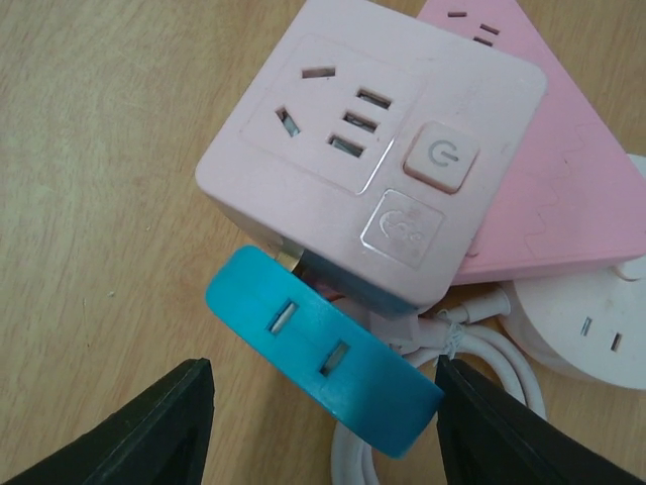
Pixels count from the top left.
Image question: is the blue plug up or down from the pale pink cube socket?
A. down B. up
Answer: A
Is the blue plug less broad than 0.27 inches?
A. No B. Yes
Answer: A
